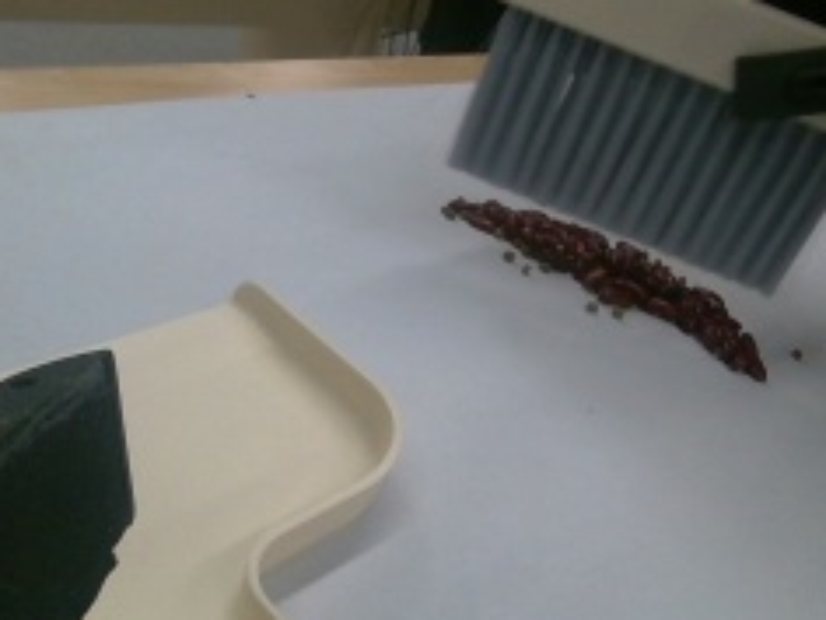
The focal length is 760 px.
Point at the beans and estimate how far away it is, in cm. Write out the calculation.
Location: (607, 274)
Edges: (483, 200), (757, 354)
Span in the image = √((757 - 483)² + (354 - 200)²) = 314 px
True span ≈ 15.2 cm
Distance = focal length · true span / span in the image = 760 · 15.2 / 314 = 36.8 cm
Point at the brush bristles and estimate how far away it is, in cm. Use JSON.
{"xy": [649, 155], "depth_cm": 30.1}
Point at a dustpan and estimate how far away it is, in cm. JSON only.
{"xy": [201, 453], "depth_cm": 21.9}
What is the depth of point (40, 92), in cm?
42.2
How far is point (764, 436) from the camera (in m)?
0.299
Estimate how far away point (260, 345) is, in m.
0.258
